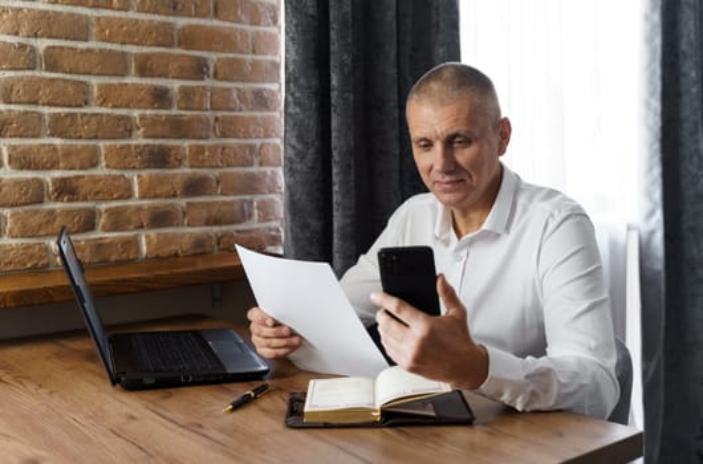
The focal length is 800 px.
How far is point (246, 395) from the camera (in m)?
1.354
